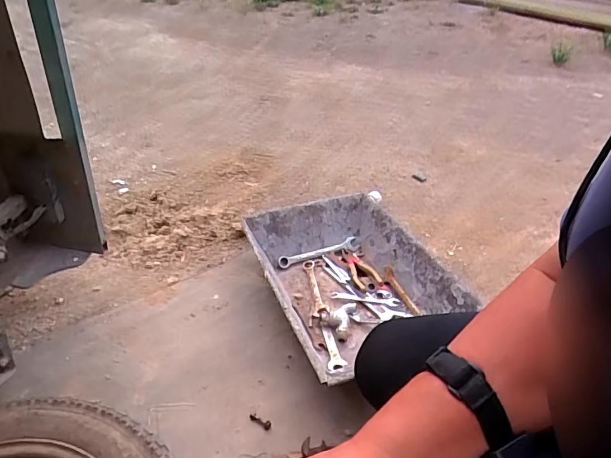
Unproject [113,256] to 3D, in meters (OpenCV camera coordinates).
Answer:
(-0.448, 0.064, 1.036)

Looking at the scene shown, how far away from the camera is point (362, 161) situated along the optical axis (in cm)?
137.4

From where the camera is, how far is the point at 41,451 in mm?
546

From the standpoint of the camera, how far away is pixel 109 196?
1.275m

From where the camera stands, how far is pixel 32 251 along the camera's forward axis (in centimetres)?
87.8

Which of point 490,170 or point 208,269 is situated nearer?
point 208,269

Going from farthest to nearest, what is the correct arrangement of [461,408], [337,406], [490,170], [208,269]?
[490,170], [208,269], [337,406], [461,408]

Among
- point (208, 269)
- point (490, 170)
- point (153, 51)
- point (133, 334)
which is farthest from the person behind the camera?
point (153, 51)

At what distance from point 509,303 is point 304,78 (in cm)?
160.8

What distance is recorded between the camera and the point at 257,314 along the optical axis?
87.1 cm

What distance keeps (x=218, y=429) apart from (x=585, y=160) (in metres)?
1.267

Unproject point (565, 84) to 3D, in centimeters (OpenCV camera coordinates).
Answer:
(104.9, -58.3, 179.7)

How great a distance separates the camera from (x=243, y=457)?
64.2cm

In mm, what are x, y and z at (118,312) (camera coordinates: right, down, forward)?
(-371, 165, 882)

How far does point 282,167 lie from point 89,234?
24.81 inches

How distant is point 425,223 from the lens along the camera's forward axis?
1116mm

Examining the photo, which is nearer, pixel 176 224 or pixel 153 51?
pixel 176 224

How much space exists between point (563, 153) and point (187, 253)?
3.818ft

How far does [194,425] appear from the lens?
2.221 ft

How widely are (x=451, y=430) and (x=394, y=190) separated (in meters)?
0.943

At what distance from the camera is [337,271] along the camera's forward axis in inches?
37.42

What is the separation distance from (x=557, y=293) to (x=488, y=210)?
34.73 inches

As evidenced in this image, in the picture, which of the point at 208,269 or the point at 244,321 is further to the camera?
the point at 208,269
